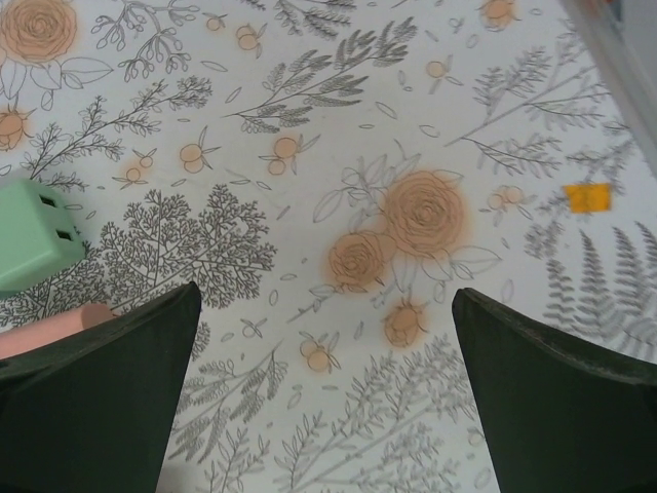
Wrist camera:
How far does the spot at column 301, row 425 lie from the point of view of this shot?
19.4 centimetres or so.
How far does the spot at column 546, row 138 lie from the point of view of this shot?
21.2 centimetres or so.
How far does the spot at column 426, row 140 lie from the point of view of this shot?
20.9 centimetres or so.
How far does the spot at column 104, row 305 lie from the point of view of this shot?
18.5 centimetres or so.
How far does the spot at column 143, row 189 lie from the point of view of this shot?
20.1 centimetres or so.
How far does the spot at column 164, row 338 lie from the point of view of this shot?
11.9 centimetres or so.
